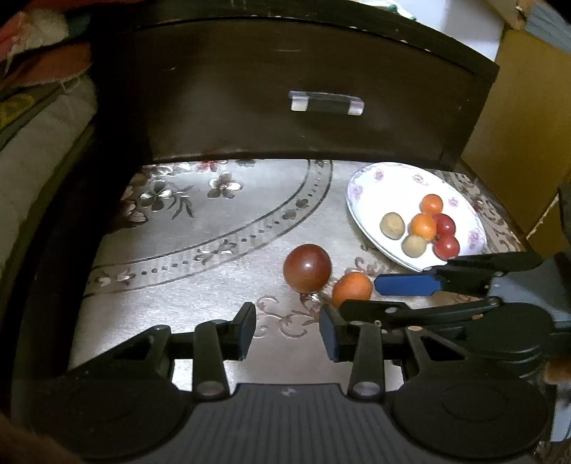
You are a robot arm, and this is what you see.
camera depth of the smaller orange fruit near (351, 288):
20.4 centimetres.
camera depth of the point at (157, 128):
27.8 centimetres.
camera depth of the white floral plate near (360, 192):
29.7 centimetres.
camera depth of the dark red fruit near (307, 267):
20.7 centimetres.
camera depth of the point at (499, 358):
7.5 centimetres.
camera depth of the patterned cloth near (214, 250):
24.7 centimetres.
